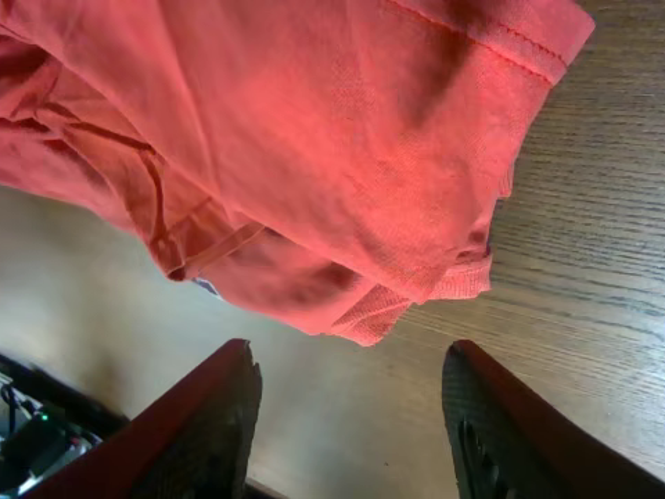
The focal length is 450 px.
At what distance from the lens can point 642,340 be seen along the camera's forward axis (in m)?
0.171

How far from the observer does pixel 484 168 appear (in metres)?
0.131

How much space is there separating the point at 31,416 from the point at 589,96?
762 mm

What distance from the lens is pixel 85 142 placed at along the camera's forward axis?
227 mm

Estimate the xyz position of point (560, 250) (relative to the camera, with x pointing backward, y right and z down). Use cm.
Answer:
(-16.9, 8.8, 0.0)

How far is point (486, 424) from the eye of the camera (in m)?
0.069

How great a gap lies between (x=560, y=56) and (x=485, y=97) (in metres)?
0.021

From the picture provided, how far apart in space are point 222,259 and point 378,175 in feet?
0.315

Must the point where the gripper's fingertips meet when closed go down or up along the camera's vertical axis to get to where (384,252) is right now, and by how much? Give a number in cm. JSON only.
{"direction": "up", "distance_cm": 3.3}

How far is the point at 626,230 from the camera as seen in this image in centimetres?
15.3

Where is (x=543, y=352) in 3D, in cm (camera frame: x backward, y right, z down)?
(-19.7, 9.5, 4.6)

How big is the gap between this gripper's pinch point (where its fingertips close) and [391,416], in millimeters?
197

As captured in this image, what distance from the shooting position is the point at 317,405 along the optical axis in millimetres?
312

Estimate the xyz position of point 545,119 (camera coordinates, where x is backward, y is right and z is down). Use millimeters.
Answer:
(-149, 72, -44)

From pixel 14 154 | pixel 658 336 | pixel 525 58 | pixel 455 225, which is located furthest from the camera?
pixel 14 154

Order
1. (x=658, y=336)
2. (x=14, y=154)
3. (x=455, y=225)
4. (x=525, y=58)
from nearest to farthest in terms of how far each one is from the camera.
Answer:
(x=525, y=58)
(x=455, y=225)
(x=658, y=336)
(x=14, y=154)

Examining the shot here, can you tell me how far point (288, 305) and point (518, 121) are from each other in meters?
0.117

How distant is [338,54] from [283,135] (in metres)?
0.031

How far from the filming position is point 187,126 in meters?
0.158

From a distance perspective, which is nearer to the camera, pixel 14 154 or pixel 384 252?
pixel 384 252

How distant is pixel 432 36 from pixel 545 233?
93 mm

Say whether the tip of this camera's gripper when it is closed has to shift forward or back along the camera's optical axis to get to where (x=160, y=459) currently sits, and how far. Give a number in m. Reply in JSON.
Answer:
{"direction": "back", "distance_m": 0.036}

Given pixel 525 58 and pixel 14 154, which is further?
pixel 14 154

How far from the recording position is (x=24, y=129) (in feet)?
0.831

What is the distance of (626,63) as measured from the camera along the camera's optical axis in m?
0.129

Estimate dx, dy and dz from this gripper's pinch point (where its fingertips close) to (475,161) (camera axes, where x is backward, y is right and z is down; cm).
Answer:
(-3.5, 3.9, -6.0)

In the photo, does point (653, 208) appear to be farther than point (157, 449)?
Yes
